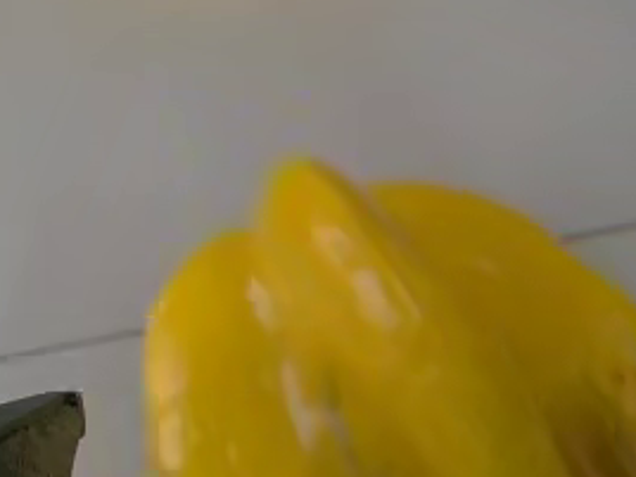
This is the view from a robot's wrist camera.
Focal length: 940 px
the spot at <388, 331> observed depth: 10 cm.
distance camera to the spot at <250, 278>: 12 cm.
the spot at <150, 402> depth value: 12 cm.
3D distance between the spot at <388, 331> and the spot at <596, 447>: 3 cm.
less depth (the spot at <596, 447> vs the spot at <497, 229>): The spot at <596, 447>.
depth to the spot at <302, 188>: 12 cm.
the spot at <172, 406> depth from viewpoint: 12 cm.
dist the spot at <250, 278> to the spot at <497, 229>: 3 cm.
